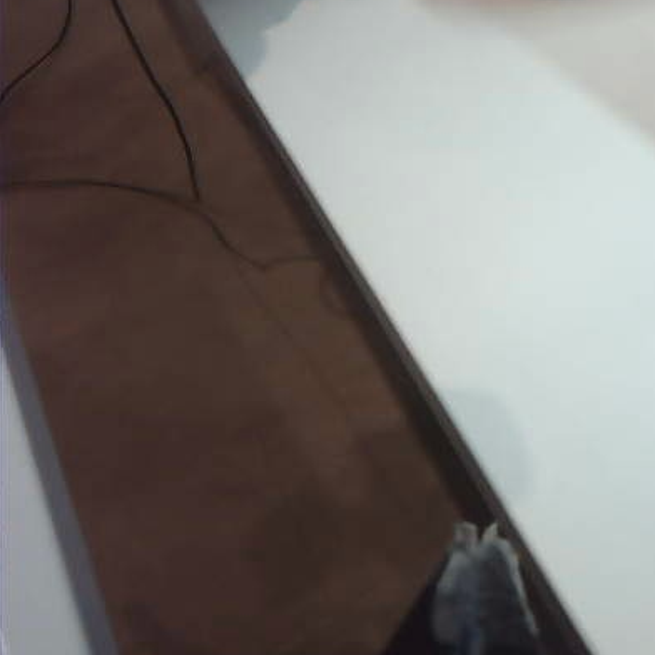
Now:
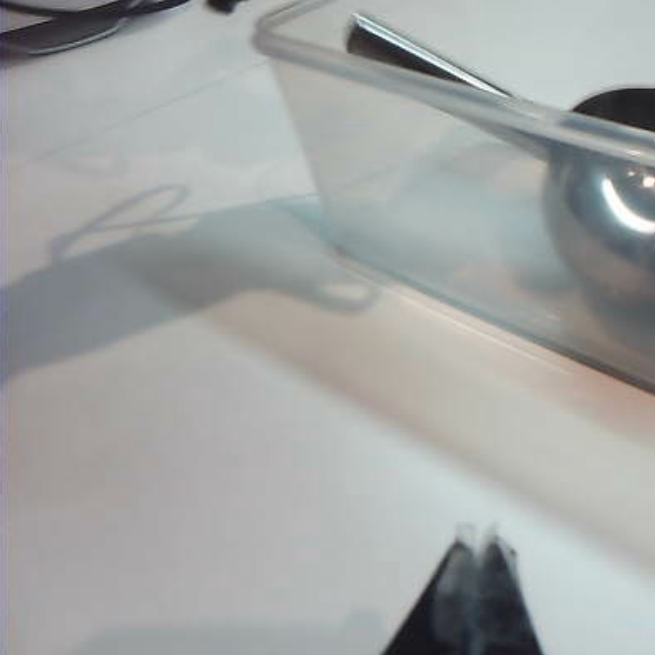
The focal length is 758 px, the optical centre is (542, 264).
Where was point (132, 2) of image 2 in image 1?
out of view
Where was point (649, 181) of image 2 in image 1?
out of view
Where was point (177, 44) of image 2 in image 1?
out of view
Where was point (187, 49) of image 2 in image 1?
out of view
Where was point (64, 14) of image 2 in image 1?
out of view
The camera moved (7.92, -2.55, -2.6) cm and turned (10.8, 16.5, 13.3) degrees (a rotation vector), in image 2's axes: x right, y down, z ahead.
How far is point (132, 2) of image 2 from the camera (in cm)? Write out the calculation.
Match in image 1: out of view, so can't triangulate
Estimated depth ≈ 60.1 cm
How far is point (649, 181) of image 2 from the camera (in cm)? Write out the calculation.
Match in image 1: out of view, so can't triangulate
Estimated depth ≈ 23.0 cm
